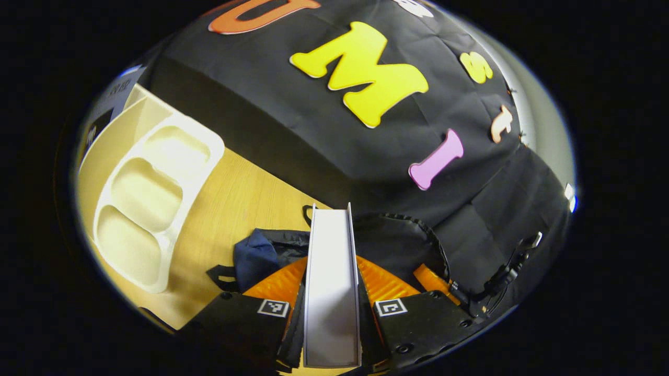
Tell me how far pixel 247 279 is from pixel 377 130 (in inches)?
21.87

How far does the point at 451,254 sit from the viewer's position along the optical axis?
625mm

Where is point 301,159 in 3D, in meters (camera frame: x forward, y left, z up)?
(0.521, 0.104, 0.113)

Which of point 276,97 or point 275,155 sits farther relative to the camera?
point 275,155

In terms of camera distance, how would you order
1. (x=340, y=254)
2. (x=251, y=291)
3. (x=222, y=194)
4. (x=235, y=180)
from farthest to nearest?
(x=235, y=180)
(x=222, y=194)
(x=340, y=254)
(x=251, y=291)

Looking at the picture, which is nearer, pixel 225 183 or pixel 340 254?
pixel 340 254

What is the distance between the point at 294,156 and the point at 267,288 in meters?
0.475

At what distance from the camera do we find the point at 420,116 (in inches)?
18.06

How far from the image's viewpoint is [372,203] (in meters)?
0.681

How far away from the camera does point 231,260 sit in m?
0.234

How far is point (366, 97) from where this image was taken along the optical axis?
0.405m

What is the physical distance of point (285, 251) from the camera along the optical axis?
323 mm

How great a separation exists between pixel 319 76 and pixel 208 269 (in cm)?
54.5

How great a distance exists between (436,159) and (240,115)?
26.96 inches

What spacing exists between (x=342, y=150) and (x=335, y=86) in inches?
9.13

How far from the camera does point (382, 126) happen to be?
478 millimetres

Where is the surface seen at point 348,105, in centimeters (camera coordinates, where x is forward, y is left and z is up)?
(41.6, -4.5, 27.7)

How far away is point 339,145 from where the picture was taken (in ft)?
1.665

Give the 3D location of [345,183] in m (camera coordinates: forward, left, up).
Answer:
(0.613, -0.044, 0.028)

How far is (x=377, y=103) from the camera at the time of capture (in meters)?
0.419

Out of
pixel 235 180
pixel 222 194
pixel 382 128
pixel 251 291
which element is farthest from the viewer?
pixel 382 128

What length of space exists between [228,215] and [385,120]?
1.731 ft
